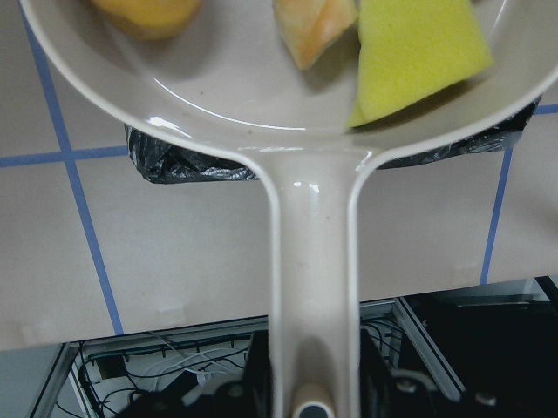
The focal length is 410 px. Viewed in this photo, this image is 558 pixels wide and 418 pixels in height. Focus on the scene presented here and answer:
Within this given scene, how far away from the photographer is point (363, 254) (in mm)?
493

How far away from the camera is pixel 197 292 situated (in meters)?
0.475

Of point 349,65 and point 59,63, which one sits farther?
point 349,65

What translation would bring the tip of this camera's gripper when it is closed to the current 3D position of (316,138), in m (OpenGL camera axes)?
(0.006, 0.093, -0.041)

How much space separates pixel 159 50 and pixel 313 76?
79 millimetres

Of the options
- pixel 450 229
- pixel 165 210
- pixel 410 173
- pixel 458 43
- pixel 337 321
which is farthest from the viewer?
pixel 450 229

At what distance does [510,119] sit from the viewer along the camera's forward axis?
0.948 ft

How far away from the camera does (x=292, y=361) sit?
0.134m

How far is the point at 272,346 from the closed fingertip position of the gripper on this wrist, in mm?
31

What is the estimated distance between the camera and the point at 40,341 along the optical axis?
0.469m

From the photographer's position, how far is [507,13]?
18.8cm

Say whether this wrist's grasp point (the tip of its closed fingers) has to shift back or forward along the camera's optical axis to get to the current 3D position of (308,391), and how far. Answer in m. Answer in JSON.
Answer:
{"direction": "back", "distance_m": 0.030}

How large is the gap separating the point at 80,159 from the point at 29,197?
0.215 ft

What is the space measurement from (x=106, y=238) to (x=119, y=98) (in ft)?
0.986

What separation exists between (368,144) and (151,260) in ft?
1.108

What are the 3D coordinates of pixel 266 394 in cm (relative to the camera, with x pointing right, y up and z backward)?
(-0.4, -5.8, -12.7)

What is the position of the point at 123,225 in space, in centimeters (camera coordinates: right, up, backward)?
(-16.5, -1.6, -42.7)

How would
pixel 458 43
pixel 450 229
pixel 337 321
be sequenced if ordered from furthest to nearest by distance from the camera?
pixel 450 229 > pixel 458 43 > pixel 337 321

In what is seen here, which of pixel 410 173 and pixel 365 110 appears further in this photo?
pixel 410 173

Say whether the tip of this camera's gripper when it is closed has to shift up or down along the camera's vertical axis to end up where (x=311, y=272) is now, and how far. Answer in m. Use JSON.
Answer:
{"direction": "up", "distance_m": 0.037}

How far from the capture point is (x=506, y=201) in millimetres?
494

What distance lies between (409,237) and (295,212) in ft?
1.258

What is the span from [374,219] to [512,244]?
19.9 cm

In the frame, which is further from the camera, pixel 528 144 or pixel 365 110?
pixel 528 144

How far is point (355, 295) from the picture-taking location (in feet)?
0.451

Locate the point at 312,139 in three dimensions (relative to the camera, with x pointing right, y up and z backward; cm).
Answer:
(1.6, 3.5, -20.0)

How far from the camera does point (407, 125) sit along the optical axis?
0.191 metres
